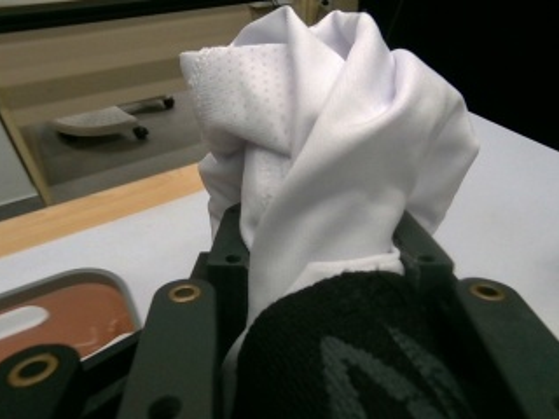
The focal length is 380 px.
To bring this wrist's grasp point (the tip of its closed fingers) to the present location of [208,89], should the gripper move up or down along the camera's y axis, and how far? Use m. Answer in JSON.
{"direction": "up", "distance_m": 0.035}

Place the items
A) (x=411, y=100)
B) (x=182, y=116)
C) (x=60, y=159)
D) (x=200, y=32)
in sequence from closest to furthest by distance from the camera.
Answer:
(x=411, y=100)
(x=200, y=32)
(x=60, y=159)
(x=182, y=116)

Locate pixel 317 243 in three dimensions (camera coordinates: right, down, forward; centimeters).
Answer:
(0.8, 0.8, 8.4)

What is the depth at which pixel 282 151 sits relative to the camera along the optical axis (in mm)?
89

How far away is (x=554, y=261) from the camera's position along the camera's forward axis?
1.276 ft

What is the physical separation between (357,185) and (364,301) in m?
0.026

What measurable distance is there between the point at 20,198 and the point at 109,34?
0.662m

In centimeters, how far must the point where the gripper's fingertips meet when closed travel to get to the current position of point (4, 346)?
25.7

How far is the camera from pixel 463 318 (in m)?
0.067

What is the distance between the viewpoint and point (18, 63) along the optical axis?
1.168 meters

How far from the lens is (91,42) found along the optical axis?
4.138ft

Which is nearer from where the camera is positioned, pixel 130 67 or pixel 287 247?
pixel 287 247

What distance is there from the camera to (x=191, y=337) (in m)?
0.060

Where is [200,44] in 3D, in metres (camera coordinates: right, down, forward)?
(-0.314, -0.653, 1.483)

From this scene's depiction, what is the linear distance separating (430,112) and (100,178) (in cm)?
166.9

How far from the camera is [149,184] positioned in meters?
0.518

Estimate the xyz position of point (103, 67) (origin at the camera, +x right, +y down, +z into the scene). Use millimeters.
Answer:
(-625, -507, 1327)

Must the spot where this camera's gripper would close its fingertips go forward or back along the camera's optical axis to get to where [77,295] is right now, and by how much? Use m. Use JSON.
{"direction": "forward", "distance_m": 0.146}

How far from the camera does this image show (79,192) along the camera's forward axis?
1485mm

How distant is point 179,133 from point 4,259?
1572 millimetres

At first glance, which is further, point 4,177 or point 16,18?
point 4,177

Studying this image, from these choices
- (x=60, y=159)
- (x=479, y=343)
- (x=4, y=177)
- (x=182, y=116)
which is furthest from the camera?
(x=182, y=116)

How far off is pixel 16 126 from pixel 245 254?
4.788ft

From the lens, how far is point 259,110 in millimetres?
88

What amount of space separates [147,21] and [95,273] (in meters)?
1.335

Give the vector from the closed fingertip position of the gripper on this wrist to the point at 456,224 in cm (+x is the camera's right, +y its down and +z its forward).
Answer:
(19.3, 1.0, 32.0)

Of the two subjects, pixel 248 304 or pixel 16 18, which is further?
pixel 16 18
